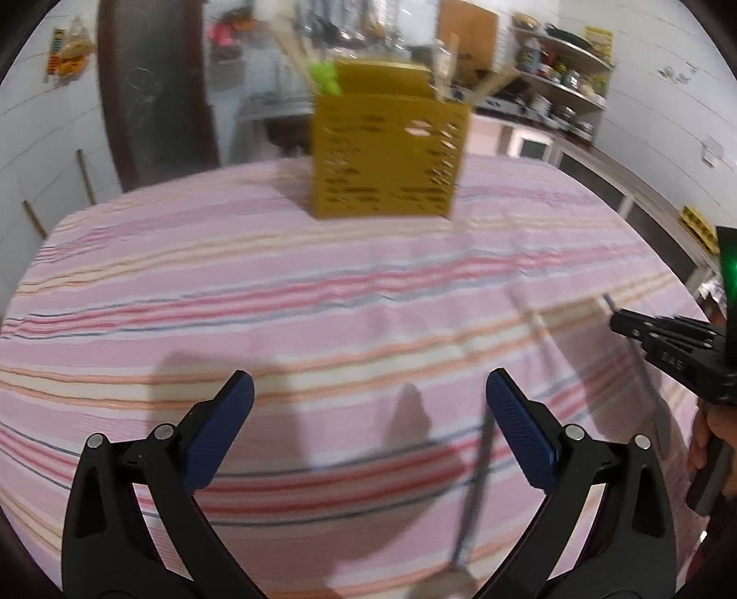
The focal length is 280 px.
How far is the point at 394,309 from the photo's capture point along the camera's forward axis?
0.204 m

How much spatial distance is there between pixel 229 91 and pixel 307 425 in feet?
5.053

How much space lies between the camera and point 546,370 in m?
0.172

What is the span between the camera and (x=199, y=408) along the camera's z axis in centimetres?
7.7

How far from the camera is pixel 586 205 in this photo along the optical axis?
0.382 m

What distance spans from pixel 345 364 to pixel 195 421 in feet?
0.361

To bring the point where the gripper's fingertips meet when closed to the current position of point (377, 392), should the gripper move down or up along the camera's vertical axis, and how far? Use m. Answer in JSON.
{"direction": "down", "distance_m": 0.023}

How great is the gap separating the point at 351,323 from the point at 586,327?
0.682 ft

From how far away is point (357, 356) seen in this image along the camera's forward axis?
0.176 m

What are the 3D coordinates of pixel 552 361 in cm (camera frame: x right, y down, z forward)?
(13.8, 5.0, 17.6)

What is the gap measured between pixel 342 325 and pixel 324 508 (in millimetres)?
117

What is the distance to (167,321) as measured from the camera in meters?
0.179

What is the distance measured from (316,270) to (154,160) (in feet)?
5.326

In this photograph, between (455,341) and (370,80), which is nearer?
(455,341)

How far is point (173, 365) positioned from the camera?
156mm

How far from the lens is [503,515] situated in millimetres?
106

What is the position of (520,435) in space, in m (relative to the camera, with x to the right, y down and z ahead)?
(0.050, 0.047, 0.076)

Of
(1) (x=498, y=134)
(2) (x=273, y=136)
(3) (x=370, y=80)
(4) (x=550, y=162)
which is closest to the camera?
(3) (x=370, y=80)

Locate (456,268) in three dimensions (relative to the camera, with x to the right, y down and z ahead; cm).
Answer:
(7.6, -2.1, 23.9)

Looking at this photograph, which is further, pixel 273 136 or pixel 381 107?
pixel 273 136

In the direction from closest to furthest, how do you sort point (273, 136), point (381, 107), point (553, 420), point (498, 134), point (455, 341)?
point (553, 420)
point (455, 341)
point (381, 107)
point (273, 136)
point (498, 134)

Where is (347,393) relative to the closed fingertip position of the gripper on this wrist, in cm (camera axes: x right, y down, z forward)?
(-1.2, 2.3, 2.8)

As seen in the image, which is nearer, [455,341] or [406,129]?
[455,341]

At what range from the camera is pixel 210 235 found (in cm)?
25.2

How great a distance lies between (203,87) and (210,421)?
1.582 m

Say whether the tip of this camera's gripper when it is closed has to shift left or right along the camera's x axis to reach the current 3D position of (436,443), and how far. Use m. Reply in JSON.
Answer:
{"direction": "right", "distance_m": 0.038}

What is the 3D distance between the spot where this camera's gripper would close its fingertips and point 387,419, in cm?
4.1
